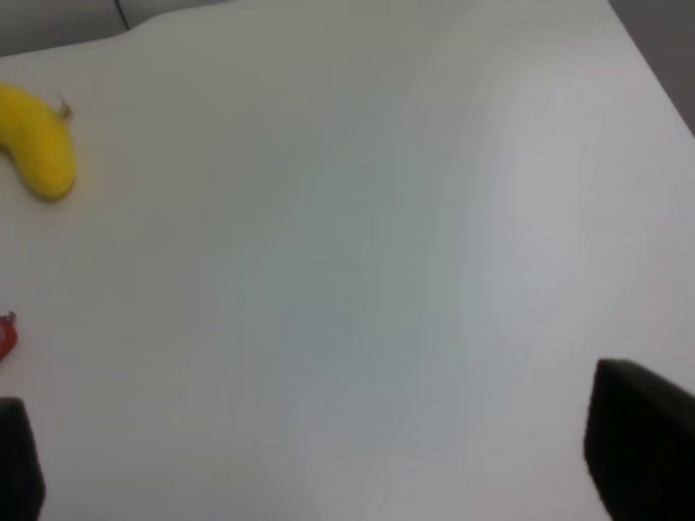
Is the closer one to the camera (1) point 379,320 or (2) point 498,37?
(1) point 379,320

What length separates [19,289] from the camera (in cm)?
45.2

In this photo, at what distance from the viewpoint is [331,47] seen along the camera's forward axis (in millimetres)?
564

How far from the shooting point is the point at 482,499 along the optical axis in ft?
1.17

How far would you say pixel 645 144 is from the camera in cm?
48.2

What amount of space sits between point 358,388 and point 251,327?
81 mm

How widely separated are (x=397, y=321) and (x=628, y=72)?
11.18 inches

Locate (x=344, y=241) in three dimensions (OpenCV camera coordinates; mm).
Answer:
(-6, -23, 455)

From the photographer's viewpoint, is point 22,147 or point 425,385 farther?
point 22,147

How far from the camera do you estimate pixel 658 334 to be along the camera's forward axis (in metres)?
0.40

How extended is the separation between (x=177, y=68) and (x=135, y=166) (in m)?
0.11

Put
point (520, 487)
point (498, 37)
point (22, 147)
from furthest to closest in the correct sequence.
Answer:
point (498, 37), point (22, 147), point (520, 487)

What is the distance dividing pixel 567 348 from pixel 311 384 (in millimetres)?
155

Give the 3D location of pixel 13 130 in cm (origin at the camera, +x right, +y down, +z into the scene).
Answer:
(-24.3, -10.3, 48.1)

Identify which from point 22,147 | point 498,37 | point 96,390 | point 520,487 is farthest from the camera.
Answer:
point 498,37

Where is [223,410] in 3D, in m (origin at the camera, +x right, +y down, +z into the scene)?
(-0.077, 0.081, 0.395)

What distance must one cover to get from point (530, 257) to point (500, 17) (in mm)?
245

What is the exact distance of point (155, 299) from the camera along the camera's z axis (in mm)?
440

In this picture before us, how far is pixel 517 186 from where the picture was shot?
47.0 centimetres

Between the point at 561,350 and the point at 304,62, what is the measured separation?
31.7 cm

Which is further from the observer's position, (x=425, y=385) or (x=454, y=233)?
(x=454, y=233)

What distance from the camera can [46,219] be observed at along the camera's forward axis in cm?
48.4

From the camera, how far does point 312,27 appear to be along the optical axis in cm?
58.0
